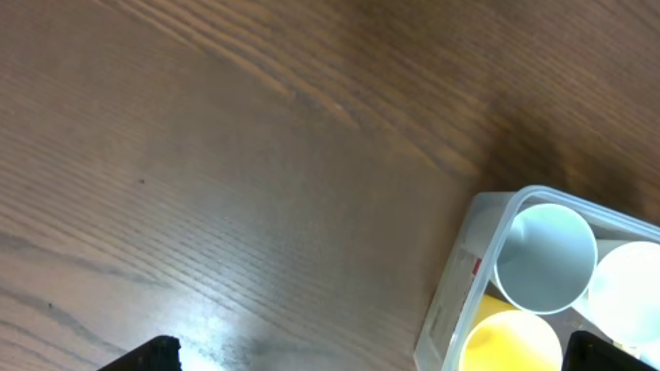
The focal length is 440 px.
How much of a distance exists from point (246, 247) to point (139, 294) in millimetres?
93

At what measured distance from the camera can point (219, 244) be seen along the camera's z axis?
36.5 centimetres

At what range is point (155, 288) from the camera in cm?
36.4

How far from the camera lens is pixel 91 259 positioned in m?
0.360

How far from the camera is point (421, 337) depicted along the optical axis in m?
0.370

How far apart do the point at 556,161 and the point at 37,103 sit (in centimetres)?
42.7

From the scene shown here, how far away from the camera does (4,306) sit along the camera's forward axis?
1.174ft

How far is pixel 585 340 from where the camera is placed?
8.2 cm

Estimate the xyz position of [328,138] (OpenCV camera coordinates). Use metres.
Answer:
(0.000, -0.039, 0.365)

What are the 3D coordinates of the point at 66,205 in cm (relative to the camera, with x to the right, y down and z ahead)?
(-20.4, 1.6, 35.6)

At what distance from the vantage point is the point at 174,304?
366 mm

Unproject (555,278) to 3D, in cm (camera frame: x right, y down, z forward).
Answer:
(17.1, 7.1, 31.8)

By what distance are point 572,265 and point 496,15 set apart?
0.706ft

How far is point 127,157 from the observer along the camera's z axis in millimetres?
357

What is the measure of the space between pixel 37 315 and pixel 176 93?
20.7cm

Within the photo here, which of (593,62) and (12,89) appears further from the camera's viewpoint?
(593,62)

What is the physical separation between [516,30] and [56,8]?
365 millimetres

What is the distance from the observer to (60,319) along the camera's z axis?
0.361 meters

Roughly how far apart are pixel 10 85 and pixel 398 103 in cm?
29.8
